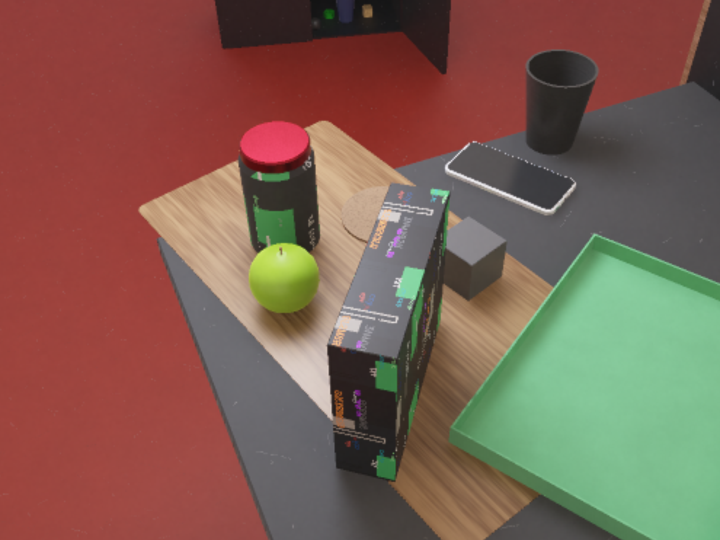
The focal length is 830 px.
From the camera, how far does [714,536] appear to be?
2.219ft

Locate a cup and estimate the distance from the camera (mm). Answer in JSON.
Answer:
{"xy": [556, 104], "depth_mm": 979}

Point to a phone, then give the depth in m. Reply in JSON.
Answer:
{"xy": [511, 178], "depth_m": 0.999}

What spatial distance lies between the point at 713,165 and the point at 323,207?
47.9 centimetres

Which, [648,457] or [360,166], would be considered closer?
[648,457]

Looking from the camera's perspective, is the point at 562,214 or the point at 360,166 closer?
the point at 562,214

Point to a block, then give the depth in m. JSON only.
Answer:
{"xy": [473, 258], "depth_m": 0.837}

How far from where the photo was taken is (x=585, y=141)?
1060mm

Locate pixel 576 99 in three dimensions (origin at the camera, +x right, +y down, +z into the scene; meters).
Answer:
(0.254, -0.199, 0.975)

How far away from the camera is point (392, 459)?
693 millimetres

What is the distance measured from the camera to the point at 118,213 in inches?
81.76

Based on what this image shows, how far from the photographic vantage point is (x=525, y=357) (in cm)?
81.0

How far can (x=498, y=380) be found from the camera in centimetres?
79.1

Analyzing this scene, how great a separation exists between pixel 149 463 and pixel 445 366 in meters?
0.936

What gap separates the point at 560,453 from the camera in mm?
733

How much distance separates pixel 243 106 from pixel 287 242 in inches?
62.78

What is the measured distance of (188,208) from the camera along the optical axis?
982 millimetres

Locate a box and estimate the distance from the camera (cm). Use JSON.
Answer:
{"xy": [387, 331], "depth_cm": 61.6}

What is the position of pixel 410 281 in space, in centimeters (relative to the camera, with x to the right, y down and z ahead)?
(4.0, 0.9, 65.2)

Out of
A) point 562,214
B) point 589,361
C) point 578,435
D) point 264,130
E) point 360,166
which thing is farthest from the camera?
point 360,166

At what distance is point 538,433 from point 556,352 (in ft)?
0.319
